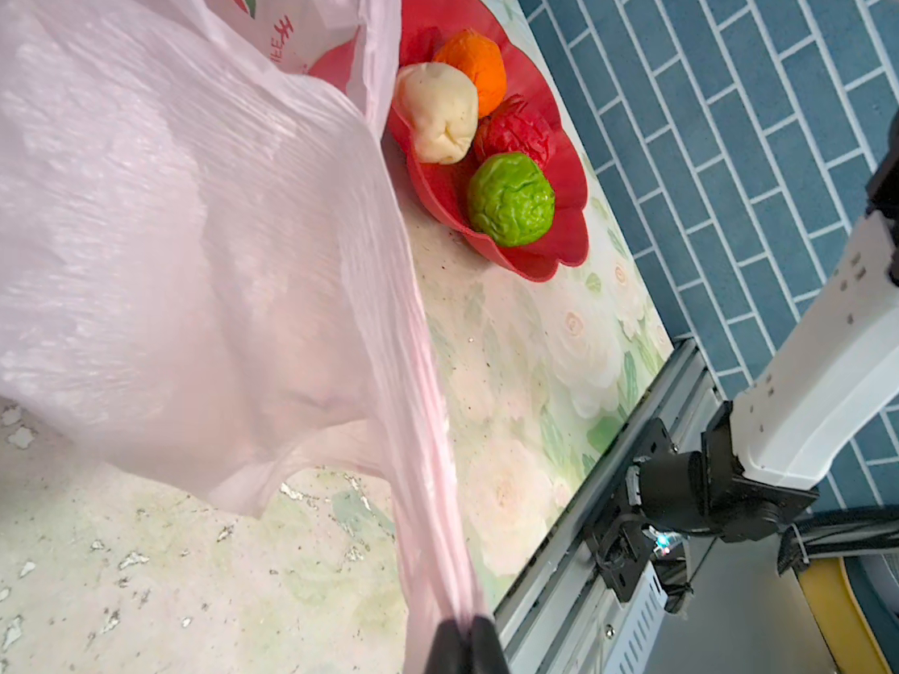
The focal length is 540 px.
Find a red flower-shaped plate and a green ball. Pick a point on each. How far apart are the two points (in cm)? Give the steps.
Red flower-shaped plate: at (436, 13), depth ≈ 45.7 cm
Green ball: at (511, 201), depth ≈ 42.6 cm
Gap across the image ≈ 16.7 cm
Depth gap = 45.7 − 42.6 = 3.1 cm
Distance = √(gap across the image² + depth gap²) = √(16.7² + 3.1²) = 17.0 cm
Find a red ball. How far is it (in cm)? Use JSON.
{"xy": [511, 131], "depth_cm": 46.7}
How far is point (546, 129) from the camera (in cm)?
47.5
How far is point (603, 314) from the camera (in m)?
0.60
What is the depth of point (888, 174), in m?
0.28
